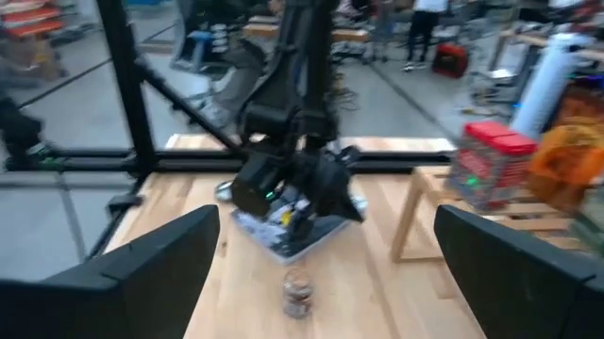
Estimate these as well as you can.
Seen from the camera, pixel (148,317) lies at a depth of 0.07 m.
The depth of pixel (377,105) is 3.13 m.
Pixel (34,192) appears at a camera distance of 1.68 m.
Measured point to point, pixel (377,105) and pixel (148,317) are 3.24 m apart.
The range from the camera to pixel (390,72) is 4.23 m.
The segment joining pixel (42,203) and pixel (390,72) has a length of 3.98 m.
